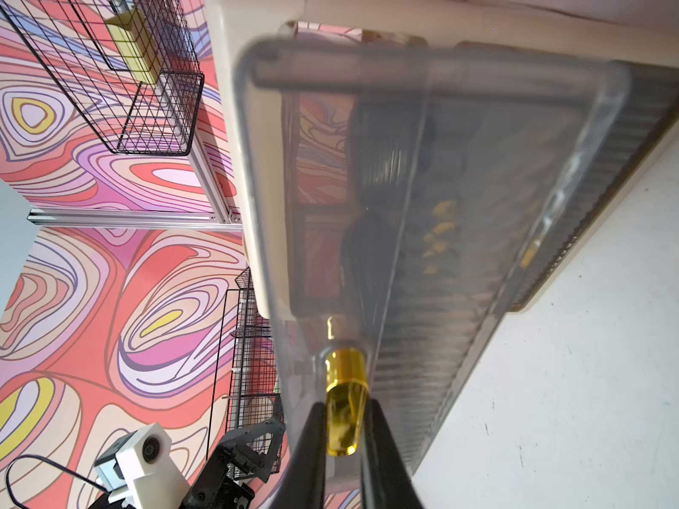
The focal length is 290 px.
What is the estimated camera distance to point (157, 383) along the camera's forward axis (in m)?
0.660

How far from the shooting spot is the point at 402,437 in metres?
0.139

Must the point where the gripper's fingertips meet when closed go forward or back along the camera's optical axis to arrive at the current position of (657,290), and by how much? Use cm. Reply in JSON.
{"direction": "forward", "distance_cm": 8.3}

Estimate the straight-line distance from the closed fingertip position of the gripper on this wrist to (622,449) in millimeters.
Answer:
235

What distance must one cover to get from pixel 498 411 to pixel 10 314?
102.0cm

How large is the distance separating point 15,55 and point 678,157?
2.665ft

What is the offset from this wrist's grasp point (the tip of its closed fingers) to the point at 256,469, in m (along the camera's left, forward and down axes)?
(0.097, 0.232, 0.177)

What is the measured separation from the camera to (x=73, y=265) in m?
0.746

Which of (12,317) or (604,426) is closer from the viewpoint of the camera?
(604,426)

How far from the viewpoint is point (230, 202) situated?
29.92 inches

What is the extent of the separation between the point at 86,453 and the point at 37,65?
0.679m

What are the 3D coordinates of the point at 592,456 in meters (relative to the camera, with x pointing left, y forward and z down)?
(-0.198, 0.217, 0.147)

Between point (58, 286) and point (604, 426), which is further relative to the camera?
point (58, 286)

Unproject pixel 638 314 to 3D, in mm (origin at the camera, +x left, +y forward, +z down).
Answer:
(-204, 188, 38)

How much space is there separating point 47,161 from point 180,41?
19.18 inches

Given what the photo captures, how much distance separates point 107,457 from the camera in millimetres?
270

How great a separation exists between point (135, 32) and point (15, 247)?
794 millimetres

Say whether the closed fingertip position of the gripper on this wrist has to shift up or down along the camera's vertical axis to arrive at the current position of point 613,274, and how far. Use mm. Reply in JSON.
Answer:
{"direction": "up", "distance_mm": 37}

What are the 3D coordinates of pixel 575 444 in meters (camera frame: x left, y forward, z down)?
(-0.196, 0.232, 0.147)

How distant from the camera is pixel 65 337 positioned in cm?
68.0

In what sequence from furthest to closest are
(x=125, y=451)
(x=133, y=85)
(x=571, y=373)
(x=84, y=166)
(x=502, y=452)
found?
(x=84, y=166)
(x=133, y=85)
(x=502, y=452)
(x=125, y=451)
(x=571, y=373)

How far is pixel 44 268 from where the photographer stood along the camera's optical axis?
2.419ft

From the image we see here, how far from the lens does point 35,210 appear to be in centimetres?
76.4

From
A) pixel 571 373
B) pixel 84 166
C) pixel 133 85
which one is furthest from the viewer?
pixel 84 166

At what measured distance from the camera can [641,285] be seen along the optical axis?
0.187 metres

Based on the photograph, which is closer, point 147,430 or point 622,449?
point 622,449

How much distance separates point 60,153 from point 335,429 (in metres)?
0.833
